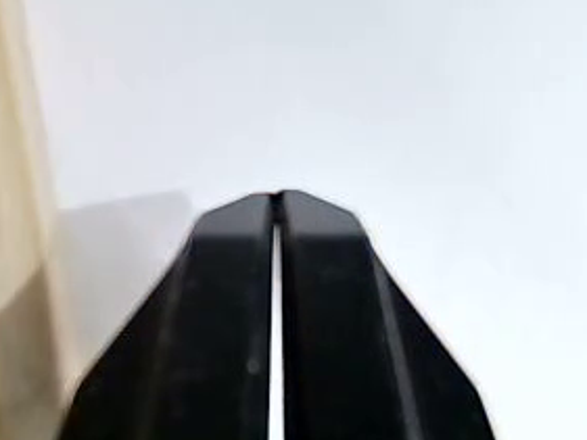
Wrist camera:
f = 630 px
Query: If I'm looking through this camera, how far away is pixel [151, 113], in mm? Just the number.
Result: 132
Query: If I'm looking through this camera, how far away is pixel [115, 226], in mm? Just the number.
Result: 121
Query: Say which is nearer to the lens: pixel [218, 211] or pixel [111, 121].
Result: pixel [218, 211]
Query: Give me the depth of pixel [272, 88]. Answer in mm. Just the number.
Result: 146
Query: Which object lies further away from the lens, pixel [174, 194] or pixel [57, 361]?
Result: pixel [174, 194]
